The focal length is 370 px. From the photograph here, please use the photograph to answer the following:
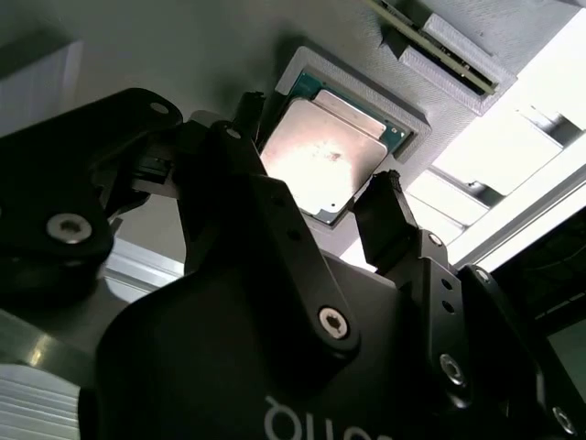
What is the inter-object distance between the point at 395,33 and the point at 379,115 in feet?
0.090

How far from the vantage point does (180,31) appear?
126 millimetres

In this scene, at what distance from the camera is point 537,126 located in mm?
152

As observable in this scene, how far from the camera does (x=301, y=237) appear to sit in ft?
0.280

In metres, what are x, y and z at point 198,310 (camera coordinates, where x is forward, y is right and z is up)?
(0.067, -0.017, -0.017)

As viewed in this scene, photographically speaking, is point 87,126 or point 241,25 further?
point 241,25

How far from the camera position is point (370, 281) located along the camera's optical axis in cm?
9.6

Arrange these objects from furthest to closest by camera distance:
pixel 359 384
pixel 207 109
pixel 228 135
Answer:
pixel 207 109 → pixel 228 135 → pixel 359 384

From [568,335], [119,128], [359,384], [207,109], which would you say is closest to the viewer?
[359,384]

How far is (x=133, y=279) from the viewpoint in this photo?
0.224 m

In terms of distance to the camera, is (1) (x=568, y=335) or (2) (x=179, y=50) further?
(1) (x=568, y=335)

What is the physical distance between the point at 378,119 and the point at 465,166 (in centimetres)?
5.9

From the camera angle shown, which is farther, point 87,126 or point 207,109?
point 207,109

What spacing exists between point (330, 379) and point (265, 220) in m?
0.036

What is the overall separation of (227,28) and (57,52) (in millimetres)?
58

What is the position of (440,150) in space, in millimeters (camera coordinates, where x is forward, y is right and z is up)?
(152, 63, 28)

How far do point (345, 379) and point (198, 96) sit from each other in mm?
116

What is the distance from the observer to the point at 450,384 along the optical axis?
73mm

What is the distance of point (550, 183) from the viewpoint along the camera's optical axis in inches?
6.64

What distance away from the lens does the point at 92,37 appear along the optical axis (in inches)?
5.05

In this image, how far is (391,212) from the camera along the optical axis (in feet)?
0.444

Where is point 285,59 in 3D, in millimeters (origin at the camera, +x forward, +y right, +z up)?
(131, -2, 58)

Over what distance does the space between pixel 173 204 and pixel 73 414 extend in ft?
1.058
